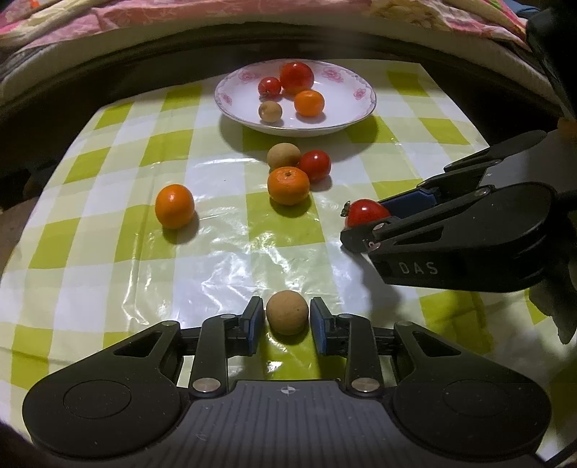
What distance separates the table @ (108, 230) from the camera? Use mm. Roughly 196 mm from the viewpoint.
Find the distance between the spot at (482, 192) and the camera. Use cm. Estimated at 9.1 cm.
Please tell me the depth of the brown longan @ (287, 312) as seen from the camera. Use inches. 5.6 in or so.
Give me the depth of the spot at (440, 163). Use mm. Maybe 249 mm.
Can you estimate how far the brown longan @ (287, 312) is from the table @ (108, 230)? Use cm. That's roughly 17.2 cm.
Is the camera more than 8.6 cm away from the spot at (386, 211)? yes
